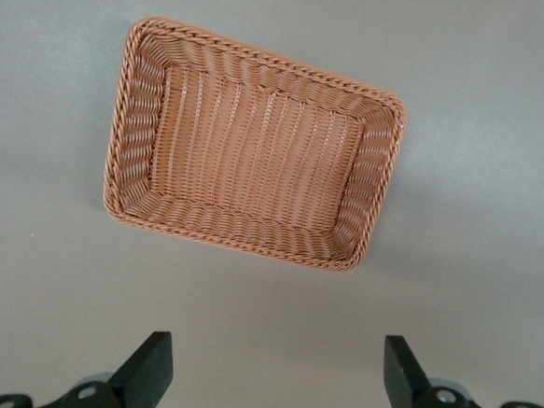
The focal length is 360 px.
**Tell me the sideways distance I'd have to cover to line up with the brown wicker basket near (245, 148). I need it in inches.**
left 2.6

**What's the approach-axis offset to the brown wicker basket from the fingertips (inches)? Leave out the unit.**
13.7

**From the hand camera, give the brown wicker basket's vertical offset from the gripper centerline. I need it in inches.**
up 5.0

